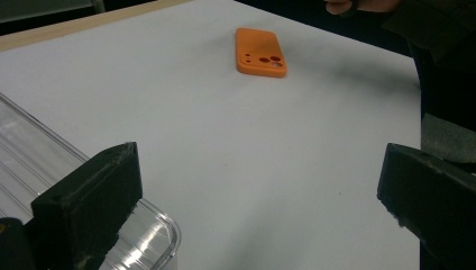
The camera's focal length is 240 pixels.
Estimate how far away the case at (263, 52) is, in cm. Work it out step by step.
Actual size ≈ 7.5 cm
Opposite edges: (236, 52), (281, 52)
Apparent size = 281 - 236 = 45 px
Distance = focal length * actual size / apparent size = 240 * 7.5 / 45 = 40.0 cm
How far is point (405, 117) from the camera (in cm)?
33.6
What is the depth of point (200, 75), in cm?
33.6
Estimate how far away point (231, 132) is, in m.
0.265
